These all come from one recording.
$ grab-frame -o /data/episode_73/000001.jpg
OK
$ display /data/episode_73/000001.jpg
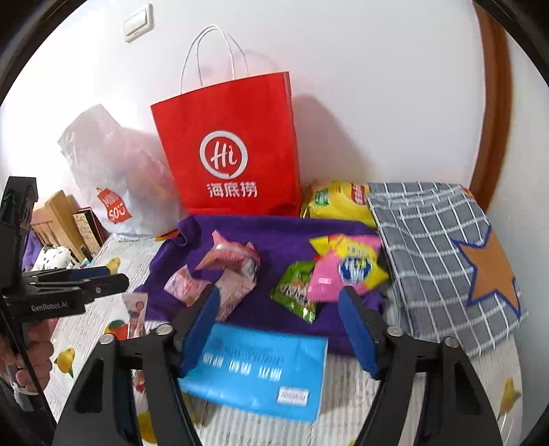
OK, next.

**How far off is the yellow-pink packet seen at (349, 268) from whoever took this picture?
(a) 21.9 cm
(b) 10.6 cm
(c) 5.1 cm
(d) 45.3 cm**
(a) 21.9 cm

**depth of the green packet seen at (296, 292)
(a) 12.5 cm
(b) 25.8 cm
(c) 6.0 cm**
(b) 25.8 cm

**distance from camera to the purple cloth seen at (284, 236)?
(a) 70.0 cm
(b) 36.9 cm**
(b) 36.9 cm

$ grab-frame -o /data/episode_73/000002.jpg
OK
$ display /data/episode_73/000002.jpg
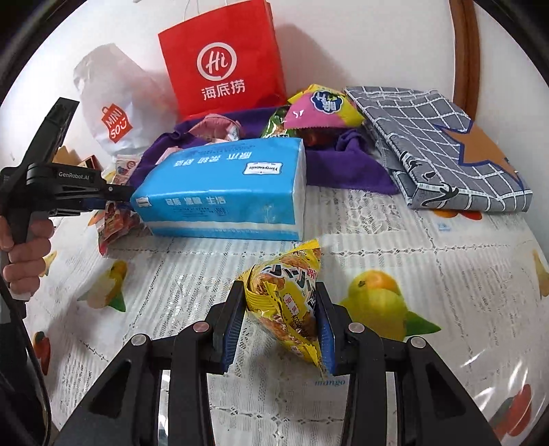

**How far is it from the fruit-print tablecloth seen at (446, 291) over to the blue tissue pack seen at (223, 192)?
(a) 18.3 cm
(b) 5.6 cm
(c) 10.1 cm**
(a) 18.3 cm

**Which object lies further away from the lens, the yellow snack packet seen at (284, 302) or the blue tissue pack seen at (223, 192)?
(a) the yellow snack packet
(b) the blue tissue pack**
(b) the blue tissue pack

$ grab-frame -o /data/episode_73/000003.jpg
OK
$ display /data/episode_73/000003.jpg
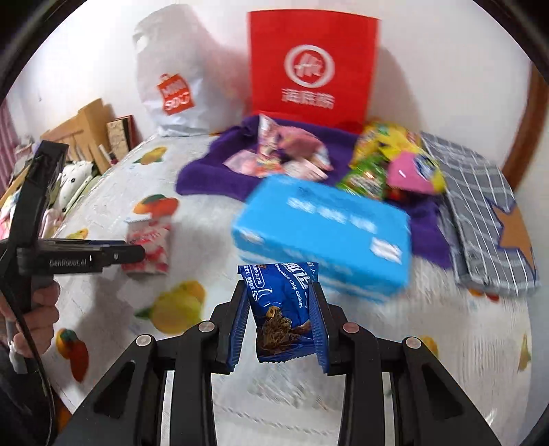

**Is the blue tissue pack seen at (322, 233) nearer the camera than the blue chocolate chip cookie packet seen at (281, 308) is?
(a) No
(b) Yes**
(a) No

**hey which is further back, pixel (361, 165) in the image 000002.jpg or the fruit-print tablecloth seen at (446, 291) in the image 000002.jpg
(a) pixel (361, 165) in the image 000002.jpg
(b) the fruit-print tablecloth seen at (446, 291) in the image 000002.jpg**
(a) pixel (361, 165) in the image 000002.jpg

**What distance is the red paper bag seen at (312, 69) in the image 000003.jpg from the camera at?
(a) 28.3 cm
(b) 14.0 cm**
(a) 28.3 cm

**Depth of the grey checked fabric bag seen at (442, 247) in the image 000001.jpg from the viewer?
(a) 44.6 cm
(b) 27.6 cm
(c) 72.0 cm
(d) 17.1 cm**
(b) 27.6 cm

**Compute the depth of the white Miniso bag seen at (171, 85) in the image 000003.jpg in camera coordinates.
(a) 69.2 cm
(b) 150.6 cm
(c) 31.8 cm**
(c) 31.8 cm

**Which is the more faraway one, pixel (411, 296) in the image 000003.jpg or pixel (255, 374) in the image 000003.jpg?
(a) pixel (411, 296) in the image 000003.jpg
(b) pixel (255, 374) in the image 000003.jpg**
(a) pixel (411, 296) in the image 000003.jpg

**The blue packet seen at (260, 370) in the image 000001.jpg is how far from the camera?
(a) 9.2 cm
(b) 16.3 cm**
(b) 16.3 cm

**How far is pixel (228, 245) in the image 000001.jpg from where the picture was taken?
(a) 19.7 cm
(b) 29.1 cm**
(b) 29.1 cm

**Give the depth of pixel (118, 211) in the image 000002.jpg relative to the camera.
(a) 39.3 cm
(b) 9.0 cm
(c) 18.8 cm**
(c) 18.8 cm

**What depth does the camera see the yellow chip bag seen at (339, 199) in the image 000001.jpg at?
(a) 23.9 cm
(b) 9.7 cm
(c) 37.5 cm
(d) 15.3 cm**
(c) 37.5 cm

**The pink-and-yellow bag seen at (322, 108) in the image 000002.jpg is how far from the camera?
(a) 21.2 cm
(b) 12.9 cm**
(a) 21.2 cm

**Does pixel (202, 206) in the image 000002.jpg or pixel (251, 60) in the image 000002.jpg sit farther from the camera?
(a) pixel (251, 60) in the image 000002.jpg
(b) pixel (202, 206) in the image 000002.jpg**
(a) pixel (251, 60) in the image 000002.jpg

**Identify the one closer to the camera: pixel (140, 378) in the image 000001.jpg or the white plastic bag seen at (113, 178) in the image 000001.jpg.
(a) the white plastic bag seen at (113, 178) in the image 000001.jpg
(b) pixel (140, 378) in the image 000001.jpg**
(b) pixel (140, 378) in the image 000001.jpg

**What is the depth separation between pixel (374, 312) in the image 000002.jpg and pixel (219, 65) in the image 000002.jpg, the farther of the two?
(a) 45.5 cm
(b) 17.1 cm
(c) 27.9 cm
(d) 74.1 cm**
(b) 17.1 cm

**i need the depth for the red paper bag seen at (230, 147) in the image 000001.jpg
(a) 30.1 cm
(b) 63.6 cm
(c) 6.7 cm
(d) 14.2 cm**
(a) 30.1 cm

